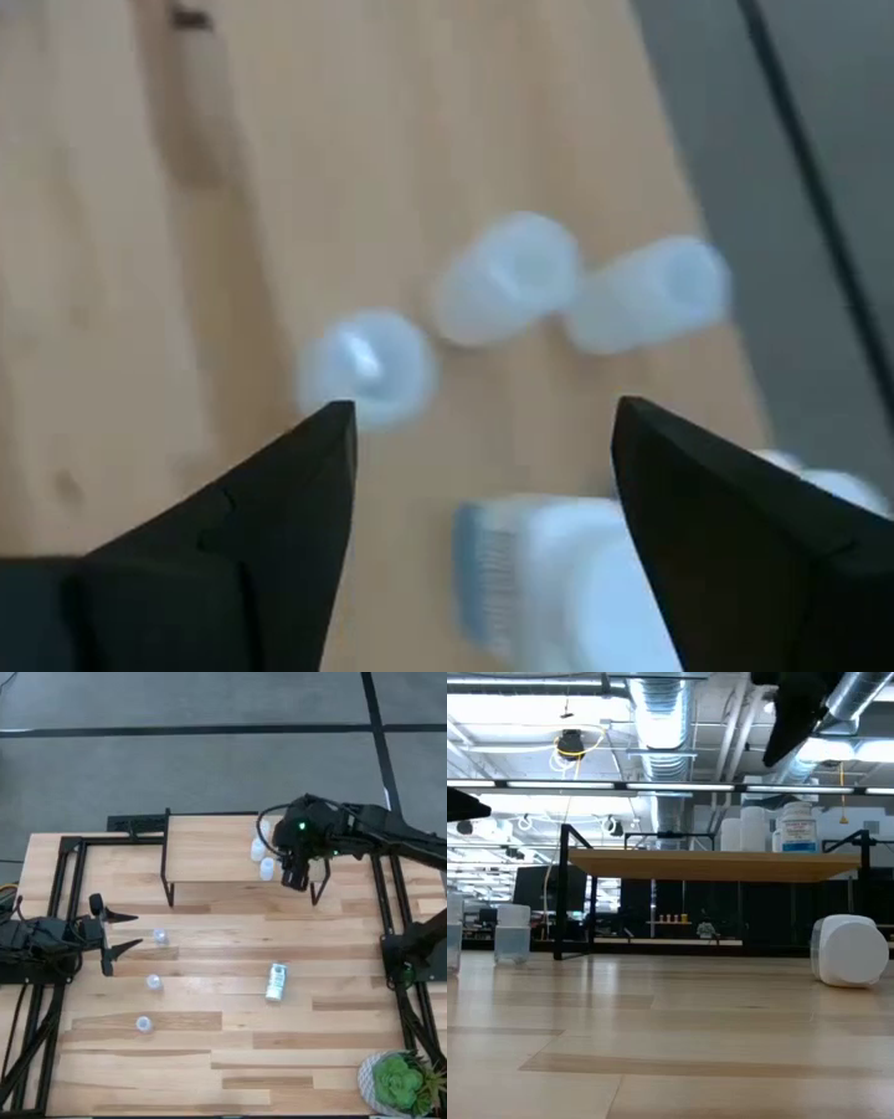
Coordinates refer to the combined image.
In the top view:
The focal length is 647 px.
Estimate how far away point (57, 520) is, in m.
0.32
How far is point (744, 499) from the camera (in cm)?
6.9
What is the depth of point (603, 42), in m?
0.30
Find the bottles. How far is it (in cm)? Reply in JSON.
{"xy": [507, 283], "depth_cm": 18.8}
